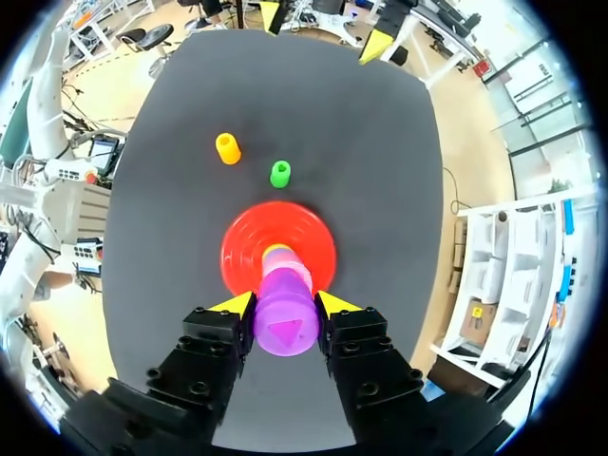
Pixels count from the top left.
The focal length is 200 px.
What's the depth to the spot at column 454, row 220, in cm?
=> around 116.8 centimetres
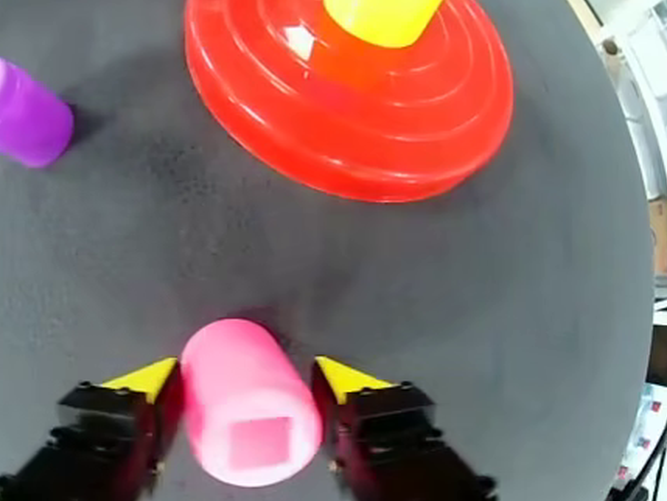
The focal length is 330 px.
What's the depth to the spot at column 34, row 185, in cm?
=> around 10.3 centimetres
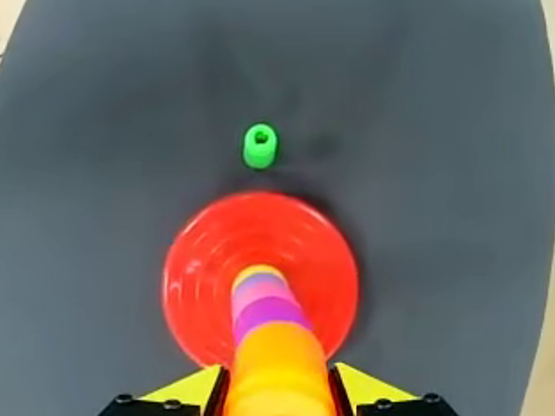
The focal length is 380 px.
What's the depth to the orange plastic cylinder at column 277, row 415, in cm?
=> around 6.9 centimetres
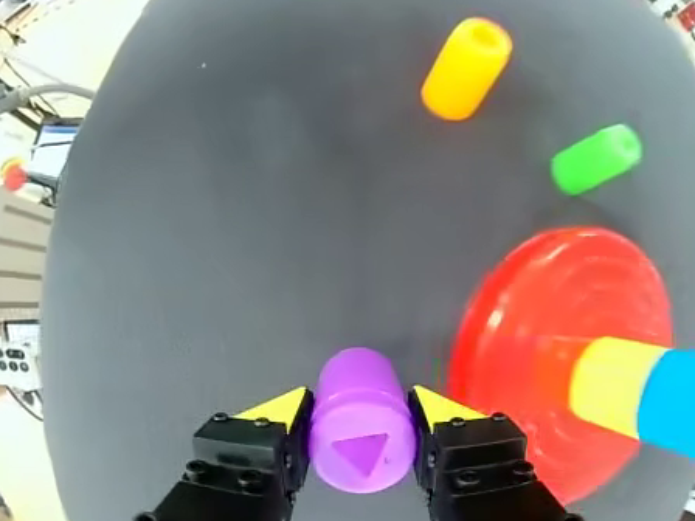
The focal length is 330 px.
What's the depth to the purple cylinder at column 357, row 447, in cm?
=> around 7.5 centimetres
